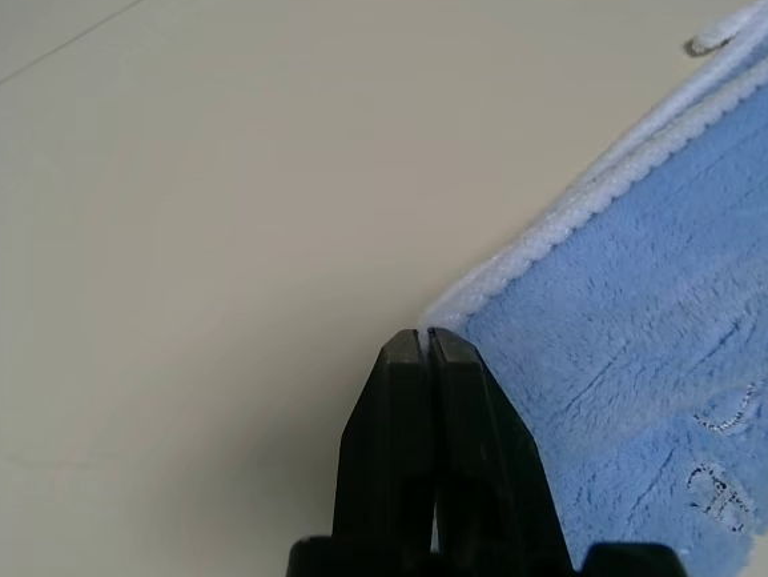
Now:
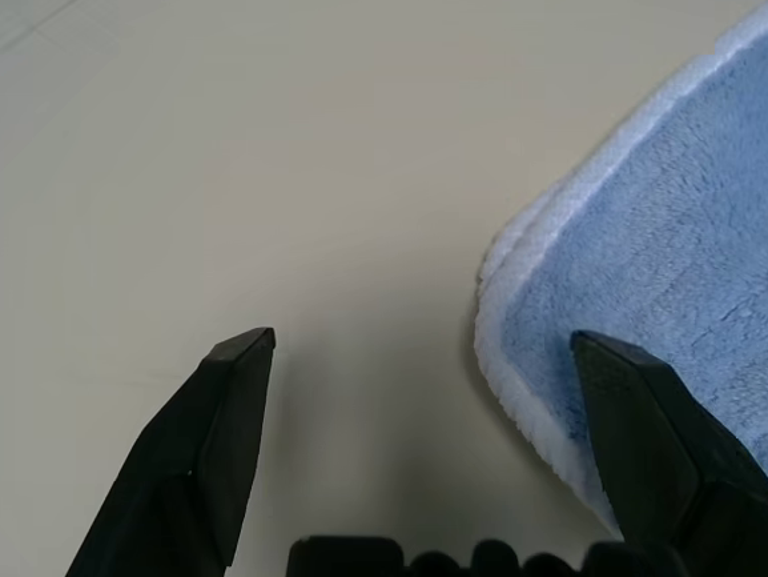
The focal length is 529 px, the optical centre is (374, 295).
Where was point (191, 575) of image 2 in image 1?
on the gripper
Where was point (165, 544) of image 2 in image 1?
on the gripper
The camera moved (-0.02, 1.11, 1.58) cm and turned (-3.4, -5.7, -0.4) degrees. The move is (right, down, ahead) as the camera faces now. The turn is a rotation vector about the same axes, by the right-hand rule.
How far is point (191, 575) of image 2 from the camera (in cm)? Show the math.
In image 1: it moves with the camera, so can't triangulate
Depth ≈ 8.1 cm
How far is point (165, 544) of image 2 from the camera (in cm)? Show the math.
In image 1: it moves with the camera, so can't triangulate
Depth ≈ 7.4 cm
